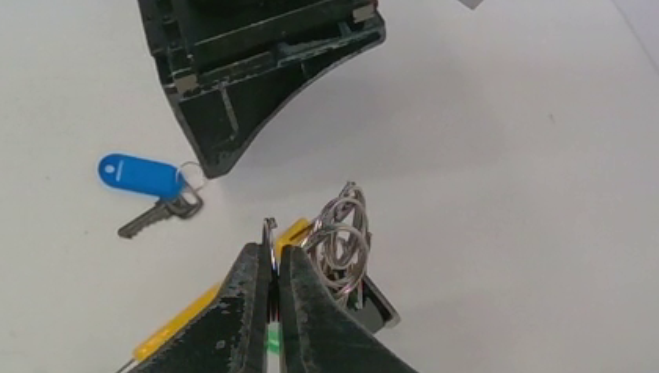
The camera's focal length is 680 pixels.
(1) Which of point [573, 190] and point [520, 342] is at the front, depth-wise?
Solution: point [520, 342]
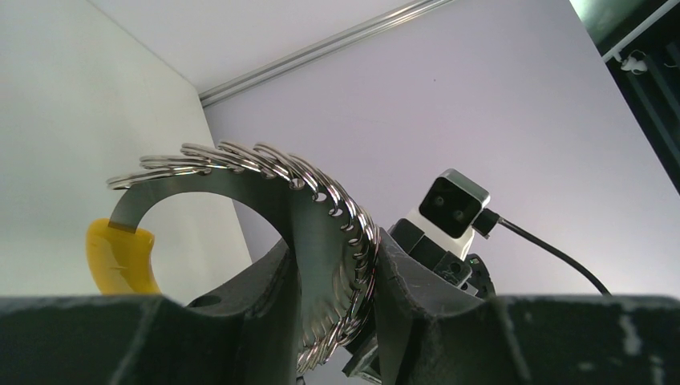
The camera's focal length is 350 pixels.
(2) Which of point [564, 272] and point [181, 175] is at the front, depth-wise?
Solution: point [181, 175]
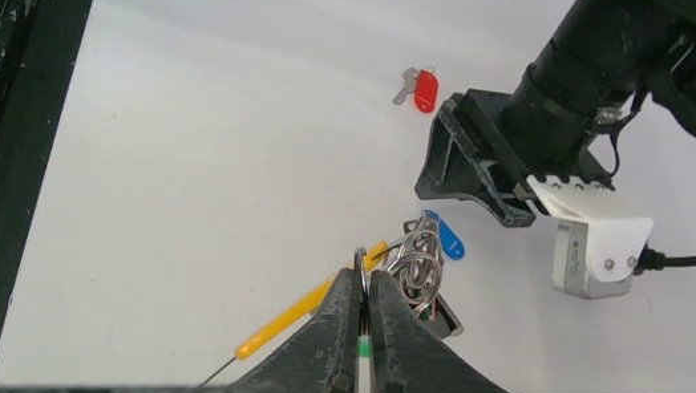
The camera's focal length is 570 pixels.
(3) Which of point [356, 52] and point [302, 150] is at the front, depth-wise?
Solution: point [302, 150]
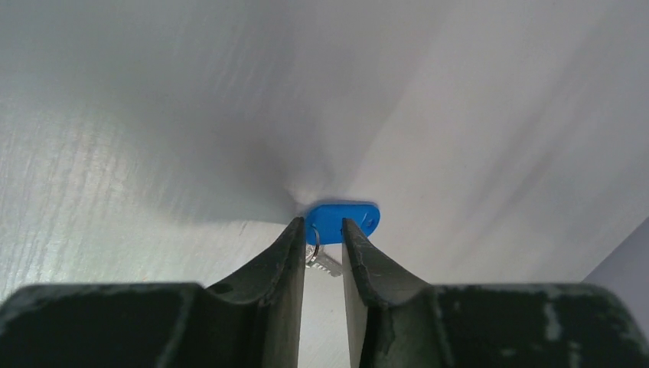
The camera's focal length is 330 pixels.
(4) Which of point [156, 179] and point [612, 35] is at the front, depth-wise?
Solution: point [156, 179]
